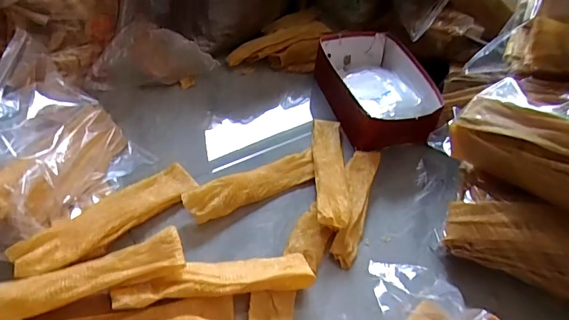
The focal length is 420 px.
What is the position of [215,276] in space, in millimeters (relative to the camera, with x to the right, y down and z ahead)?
(-116, 196, 711)

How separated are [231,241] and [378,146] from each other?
0.430m

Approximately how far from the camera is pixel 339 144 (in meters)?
0.982

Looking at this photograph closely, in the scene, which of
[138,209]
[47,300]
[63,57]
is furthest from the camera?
[63,57]

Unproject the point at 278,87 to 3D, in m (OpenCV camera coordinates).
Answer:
(-0.016, -0.195, 1.141)

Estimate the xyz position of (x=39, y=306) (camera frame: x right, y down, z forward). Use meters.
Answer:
(-0.370, 0.221, 0.641)

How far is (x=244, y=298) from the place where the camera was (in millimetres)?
718

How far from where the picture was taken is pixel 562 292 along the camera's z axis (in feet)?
2.393

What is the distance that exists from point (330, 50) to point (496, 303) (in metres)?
0.713

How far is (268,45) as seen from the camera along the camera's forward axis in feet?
3.841

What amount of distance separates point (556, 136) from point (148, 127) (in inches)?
35.12

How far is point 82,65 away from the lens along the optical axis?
1.039m

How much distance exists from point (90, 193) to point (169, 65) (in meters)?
0.412

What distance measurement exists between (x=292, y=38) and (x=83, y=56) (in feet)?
1.773

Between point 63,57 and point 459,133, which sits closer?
point 459,133

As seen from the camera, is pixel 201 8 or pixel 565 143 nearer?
pixel 565 143

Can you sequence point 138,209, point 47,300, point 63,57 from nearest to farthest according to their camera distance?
point 47,300 → point 138,209 → point 63,57

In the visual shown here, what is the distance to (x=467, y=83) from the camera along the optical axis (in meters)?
1.030

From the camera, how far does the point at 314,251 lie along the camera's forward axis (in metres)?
0.794

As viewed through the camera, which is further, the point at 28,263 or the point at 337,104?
the point at 337,104

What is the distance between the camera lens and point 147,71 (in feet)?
3.563

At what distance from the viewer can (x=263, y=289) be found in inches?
27.63

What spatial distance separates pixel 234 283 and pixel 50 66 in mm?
655
